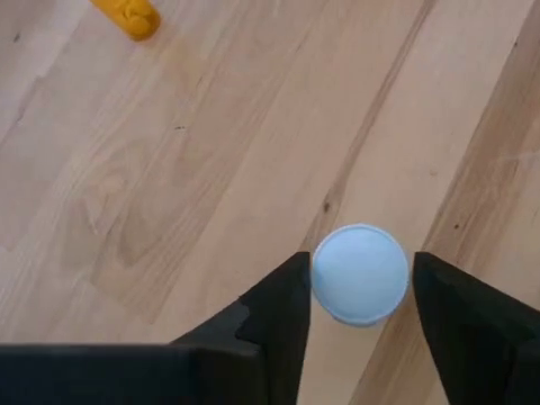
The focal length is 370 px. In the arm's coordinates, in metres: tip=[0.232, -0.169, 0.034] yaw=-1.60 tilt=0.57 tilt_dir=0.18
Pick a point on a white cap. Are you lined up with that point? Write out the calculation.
White cap: at (360, 266)
Going straight down, the gripper lands at: (358, 270)
Gap right in the picture ≈ 0.002 m
Gap up in the picture ≈ 0.000 m
Picture right, in the arm's axes = (cos(yaw), sin(yaw)) = (cos(-1.60), sin(-1.60)) = (-0.029, -1.000)
Picture up, in the arm's axes = (-sin(yaw), cos(yaw)) = (1.000, -0.029)
Move = gap right · picture right + gap up · picture up = 0.002 · (-0.029, -1.000) + 0.000 · (1.000, -0.029) = (0.000, -0.002) m
Goal = tip + move = (0.232, -0.169) + (0.000, -0.002) = (0.232, -0.171) m
Distance to move = √(0.000² + (-0.002)²) = 0.002 m
Lined up (within 0.02 m)? 0.002 < 0.02, so yes
